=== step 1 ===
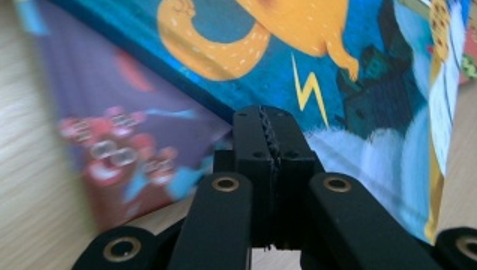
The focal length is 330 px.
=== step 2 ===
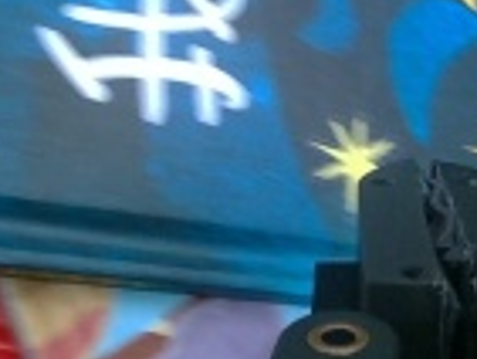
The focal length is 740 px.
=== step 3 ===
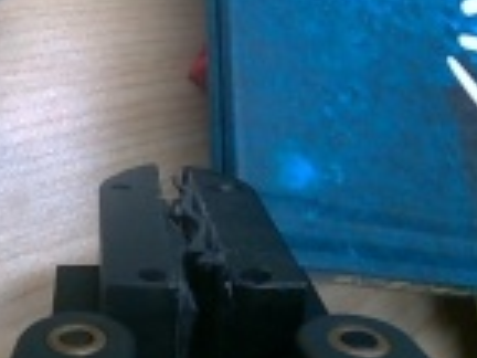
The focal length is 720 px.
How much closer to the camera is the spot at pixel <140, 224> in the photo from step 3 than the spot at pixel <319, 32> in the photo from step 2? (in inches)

2.2 inches

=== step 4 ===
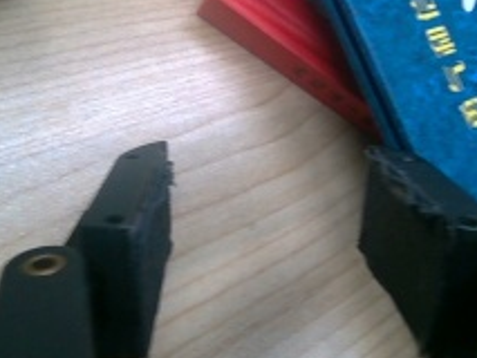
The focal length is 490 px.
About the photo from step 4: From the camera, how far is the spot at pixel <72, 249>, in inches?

2.8 inches

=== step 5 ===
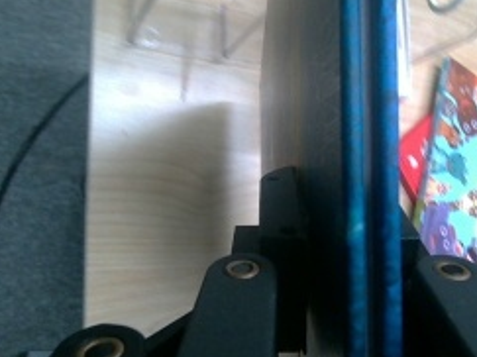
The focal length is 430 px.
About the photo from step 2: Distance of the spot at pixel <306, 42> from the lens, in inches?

5.6 inches

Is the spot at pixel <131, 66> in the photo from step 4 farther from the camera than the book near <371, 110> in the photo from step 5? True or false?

True

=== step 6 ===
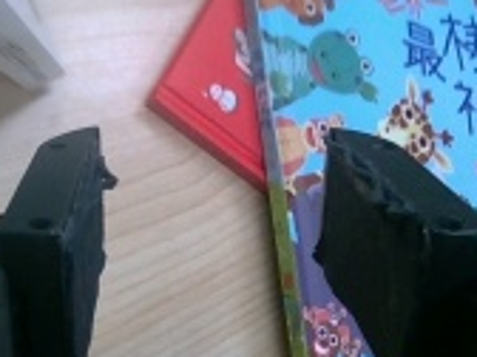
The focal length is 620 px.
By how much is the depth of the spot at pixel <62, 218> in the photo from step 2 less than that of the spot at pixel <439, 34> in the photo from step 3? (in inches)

1.0 inches

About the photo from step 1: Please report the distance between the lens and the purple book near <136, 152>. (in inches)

3.7 inches

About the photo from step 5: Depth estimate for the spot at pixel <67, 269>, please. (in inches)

35.6 inches

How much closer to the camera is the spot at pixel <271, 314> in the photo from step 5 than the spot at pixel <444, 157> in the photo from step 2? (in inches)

3.2 inches

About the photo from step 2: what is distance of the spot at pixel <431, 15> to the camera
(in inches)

6.0 inches

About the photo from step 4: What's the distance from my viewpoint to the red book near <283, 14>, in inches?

4.8 inches

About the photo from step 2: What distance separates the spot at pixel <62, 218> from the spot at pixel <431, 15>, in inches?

3.4 inches

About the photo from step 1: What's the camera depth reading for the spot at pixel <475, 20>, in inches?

8.6 inches

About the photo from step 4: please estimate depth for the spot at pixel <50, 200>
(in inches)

3.9 inches

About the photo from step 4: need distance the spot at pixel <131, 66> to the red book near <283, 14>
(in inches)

1.6 inches

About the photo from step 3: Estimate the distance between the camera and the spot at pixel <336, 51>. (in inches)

5.0 inches

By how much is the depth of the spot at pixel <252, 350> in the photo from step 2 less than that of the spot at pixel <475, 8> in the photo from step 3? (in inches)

1.2 inches

